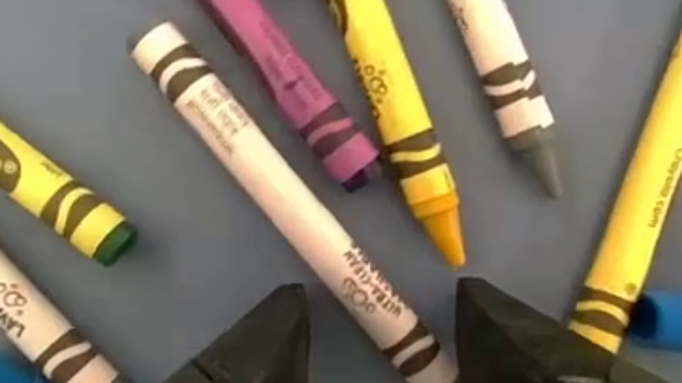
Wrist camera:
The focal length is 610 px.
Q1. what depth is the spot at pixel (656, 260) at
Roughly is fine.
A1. 11 centimeters

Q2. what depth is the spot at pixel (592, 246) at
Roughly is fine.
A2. 11 centimeters

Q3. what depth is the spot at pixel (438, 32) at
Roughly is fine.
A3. 10 centimeters

